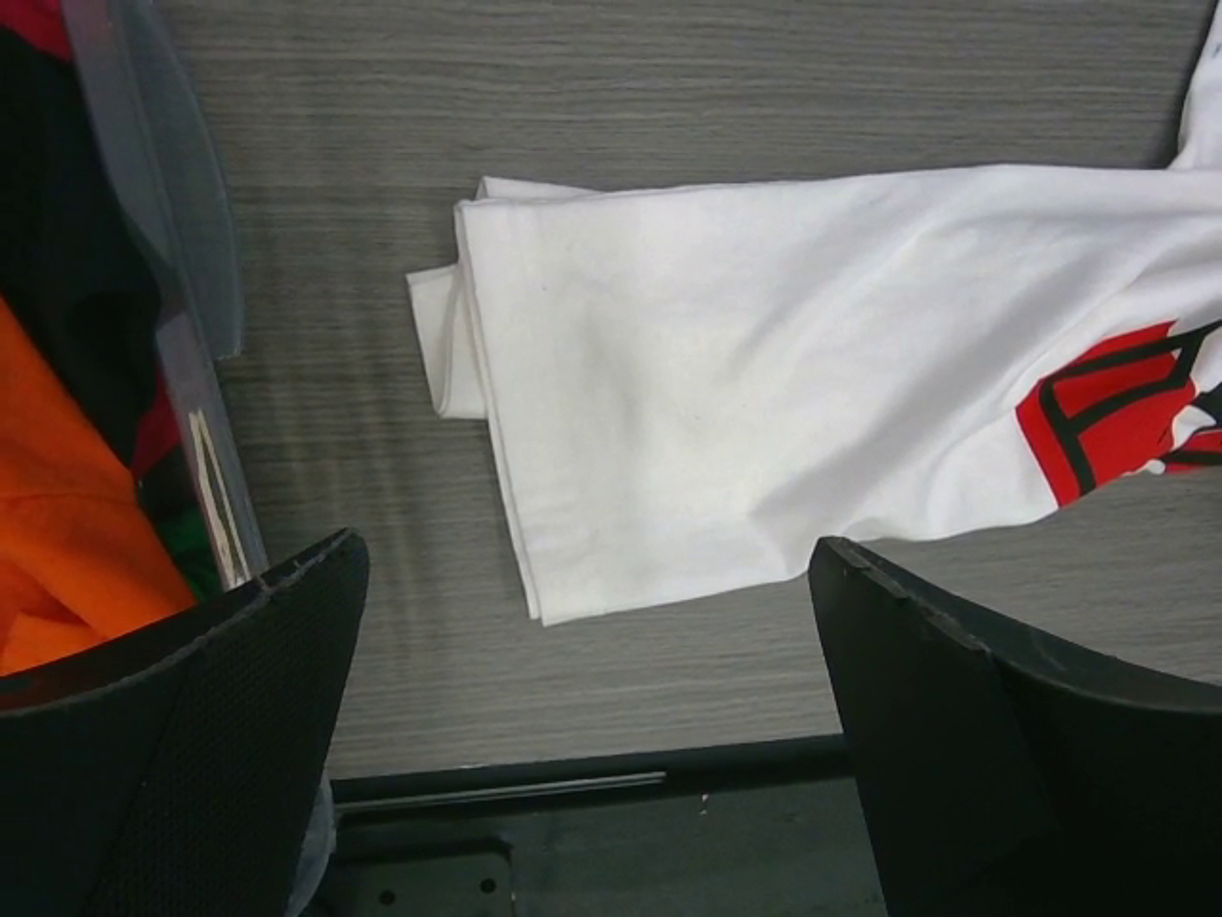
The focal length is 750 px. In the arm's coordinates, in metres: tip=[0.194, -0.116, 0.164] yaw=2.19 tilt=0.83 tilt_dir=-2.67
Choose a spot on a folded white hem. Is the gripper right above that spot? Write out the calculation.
Folded white hem: at (764, 383)
Going straight down, the gripper lands at: (537, 486)
Offset right in the picture ~ 0.093 m
Offset up in the picture ~ 0.042 m
Picture right, in the arm's axes = (cos(yaw), sin(yaw)) = (cos(2.19), sin(2.19)) = (-0.580, 0.814)
Picture up, in the arm's axes = (-sin(yaw), cos(yaw)) = (-0.814, -0.580)
Move = offset right * picture right + offset up * picture up = 0.093 * (-0.580, 0.814) + 0.042 * (-0.814, -0.580) = (-0.088, 0.051) m
Goal = tip + move = (0.194, -0.116) + (-0.088, 0.051) = (0.106, -0.065) m
Distance to move = sqrt((-0.088)**2 + 0.051**2) = 0.102 m
Lined up (within 0.02 m)? 0.102 >= 0.02, so no
